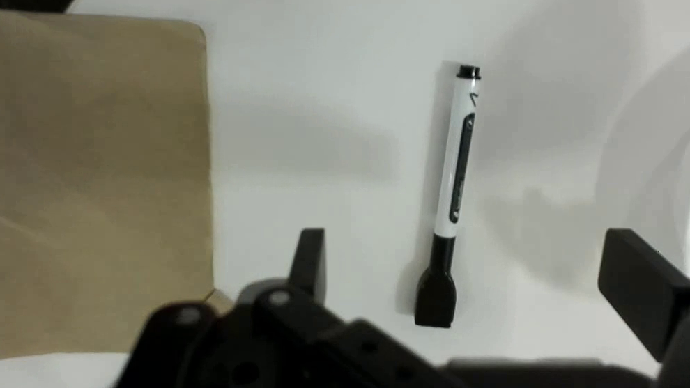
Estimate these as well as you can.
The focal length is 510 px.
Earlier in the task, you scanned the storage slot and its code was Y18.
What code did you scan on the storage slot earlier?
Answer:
Y18
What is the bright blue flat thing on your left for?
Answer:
It's brown, not blue
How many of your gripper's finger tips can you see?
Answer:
I can see two finger tips.
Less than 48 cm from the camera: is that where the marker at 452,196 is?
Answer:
yes
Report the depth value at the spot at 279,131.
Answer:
approximately 22.4 cm
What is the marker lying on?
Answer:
On a white surface
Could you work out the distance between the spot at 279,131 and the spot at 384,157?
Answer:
approximately 4.7 cm
